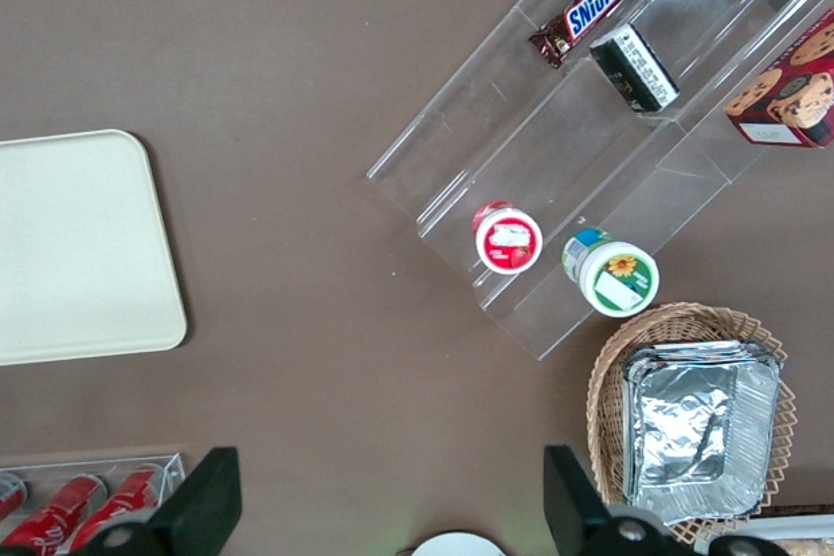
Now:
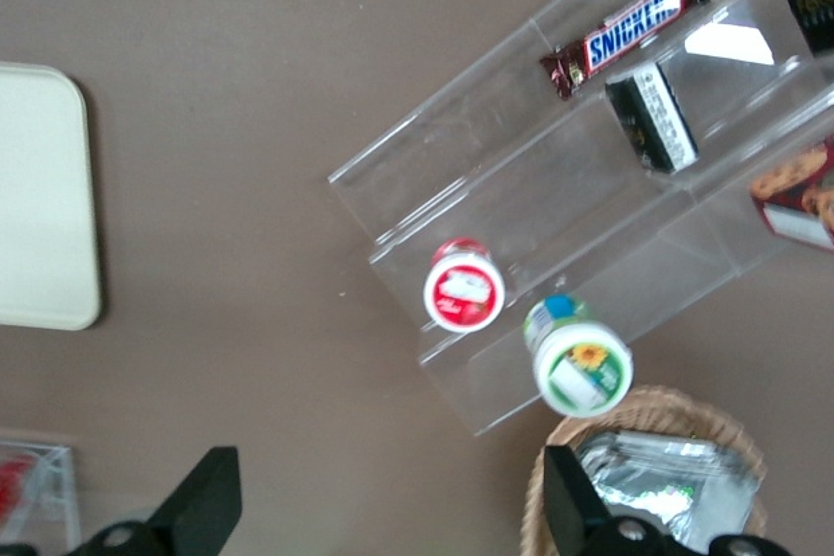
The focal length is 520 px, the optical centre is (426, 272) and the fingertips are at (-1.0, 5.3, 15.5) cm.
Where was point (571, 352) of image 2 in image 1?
[608, 265]
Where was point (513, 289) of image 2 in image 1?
[544, 235]
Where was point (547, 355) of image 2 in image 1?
[589, 272]
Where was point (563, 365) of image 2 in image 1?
[604, 277]
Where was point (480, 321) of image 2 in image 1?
[526, 262]
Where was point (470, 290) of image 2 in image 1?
[514, 237]
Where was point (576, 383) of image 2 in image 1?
[617, 288]
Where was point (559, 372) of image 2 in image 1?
[601, 283]
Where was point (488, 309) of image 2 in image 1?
[531, 250]
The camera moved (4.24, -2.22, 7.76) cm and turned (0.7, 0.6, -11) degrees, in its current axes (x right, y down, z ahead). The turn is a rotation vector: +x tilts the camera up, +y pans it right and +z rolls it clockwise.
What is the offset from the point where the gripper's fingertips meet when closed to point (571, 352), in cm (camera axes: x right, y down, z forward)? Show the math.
Match in image 1: (608, 265)
Lens distortion: small
Corrected for the turn = (608, 265) rotated by (-0.7, -0.6, 11) degrees = (599, 306)
Shift in y = 306 - 352 = -46 px
Pixels from centre = 306 - 272 = 34 px
Depth = (focal length · move down - pixels from centre · move ahead) / shift = (520 · (-2.22) - 34 · 7.76) / (-46) = (-1154.4 - 263.84) / (-46) = -1418.24 / (-46) = 30.8 cm
Right of the camera = (x - centre x) · depth / focal length = (571 - 426) · 30.8 / 520 = 8.6 cm
Down from the camera = (y - centre y) · depth / focal length = (352 - 272) · 30.8 / 520 = 4.7 cm
Offset = (right, down, depth) - fingertips = (8.6, 4.7, 30.8) - (-1.0, 5.3, 15.5) = (9.6, -0.6, 15.3) cm
Is that point where the fingertips would close? no
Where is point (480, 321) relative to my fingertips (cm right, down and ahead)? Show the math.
Match in image 1: (526, 262)
Lens distortion: small
Corrected for the turn = (526, 262) rotated by (-0.7, -0.6, 11) degrees = (520, 287)
Shift in x = 520 - 480 = 40 px
Pixels from centre = 520 - 426 = 94 px
Depth = (focal length · move right - pixels from centre · move ahead) / shift = (520 · 4.24 - 94 · 7.76) / 40 = (2204.8 - 729.44) / 40 = 1475.36 / 40 = 36.9 cm
Right of the camera = (x - centre x) · depth / focal length = (480 - 426) · 36.9 / 520 = 3.8 cm
Down from the camera = (y - centre y) · depth / focal length = (321 - 272) · 36.9 / 520 = 3.5 cm
Offset = (right, down, depth) - fingertips = (3.8, 3.5, 36.9) - (-1.0, 5.3, 15.5) = (4.8, -1.8, 21.4) cm
Is that point where the fingertips would close? no
